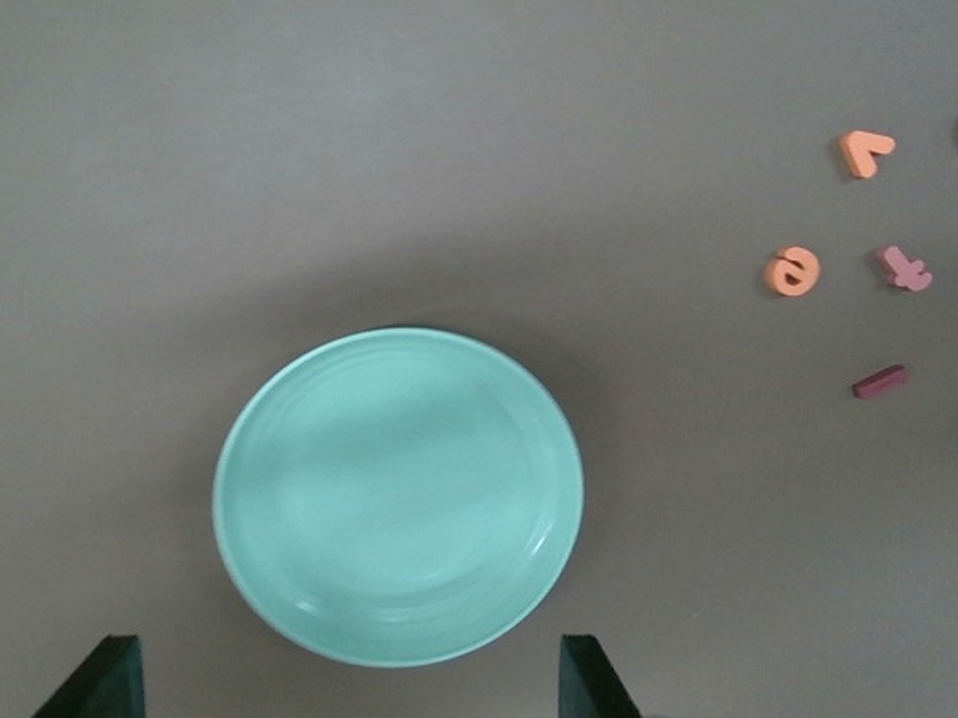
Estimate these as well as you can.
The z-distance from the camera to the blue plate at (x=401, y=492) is 39.8cm.
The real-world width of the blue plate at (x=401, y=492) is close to 19.7cm.
